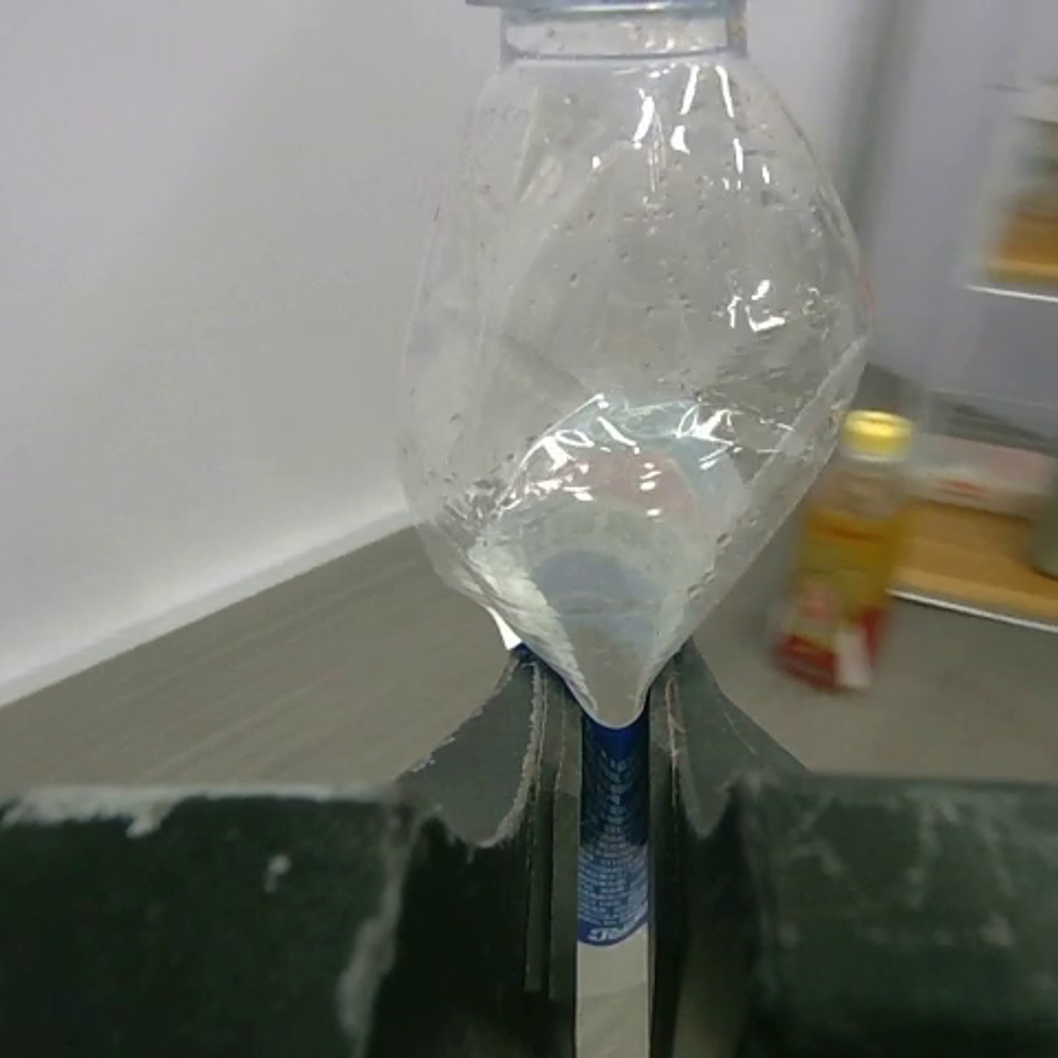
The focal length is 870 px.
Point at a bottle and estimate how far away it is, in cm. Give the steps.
Location: (856, 508)
Edges: (800, 539), (898, 559)
Size in the image = √((898 - 800)² + (559 - 539)²) = 100 px
Real size ≈ 6.0 cm
Depth = focal length × real size / size in the image = 870 × 6.0 / 100 = 52.2 cm
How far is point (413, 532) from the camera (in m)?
0.69
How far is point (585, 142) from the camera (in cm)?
9.2
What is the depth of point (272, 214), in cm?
55.9
